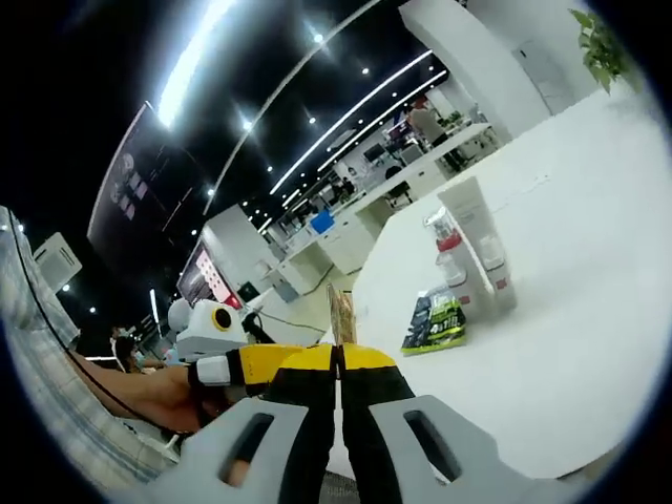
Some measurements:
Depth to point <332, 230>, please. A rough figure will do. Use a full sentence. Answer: In camera coordinates, point <332, 230> has a depth of 3.0 m.
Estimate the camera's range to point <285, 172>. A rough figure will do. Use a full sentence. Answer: In this image, the depth of point <285, 172> is roughly 5.3 m.
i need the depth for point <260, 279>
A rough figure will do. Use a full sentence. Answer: Relative to the camera, point <260, 279> sits at a depth of 4.5 m.
